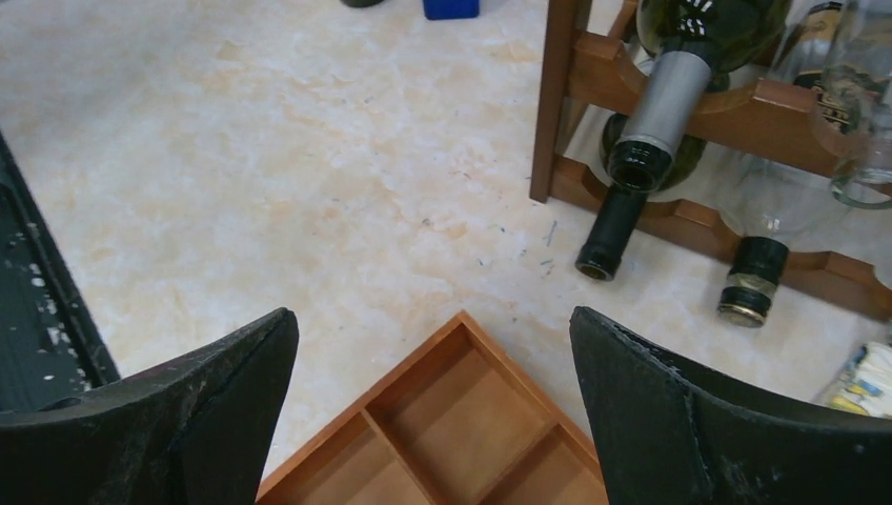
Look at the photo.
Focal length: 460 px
> how far forward must the claw go to be level with the tray at (x=453, y=436)
In m, please.
0.025
> How far in the gripper's pointing direction does the bottle at (x=775, y=204) lie beyond the fingertips (m)?
0.139
> lateral offset of the tray at (x=453, y=436) from the gripper fingers (m)? Count right as positive.
0.009
> Lateral shift needed to align the end effector with the bottle at (x=775, y=204) (m)? Use signs: + is right.
0.225
